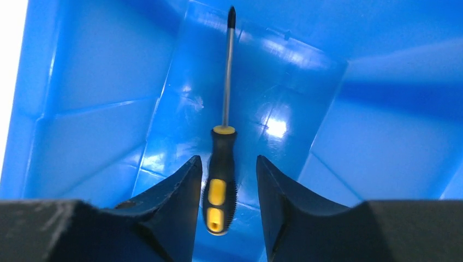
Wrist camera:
Prompt: Compared with the jaws, is the bin at pixel x=98, y=82 on the left or the right?
Response: left

